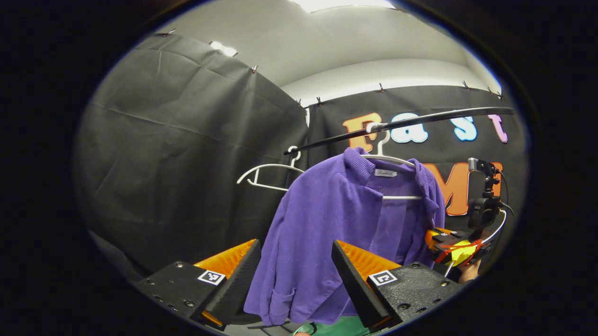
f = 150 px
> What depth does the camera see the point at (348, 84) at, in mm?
around 1735 mm
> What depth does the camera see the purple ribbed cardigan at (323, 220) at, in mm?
around 271 mm
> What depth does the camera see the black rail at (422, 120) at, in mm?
around 217 mm
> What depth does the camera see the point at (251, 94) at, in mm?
around 742 mm
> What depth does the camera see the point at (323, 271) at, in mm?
around 240 mm
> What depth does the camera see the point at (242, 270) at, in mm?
around 78 mm
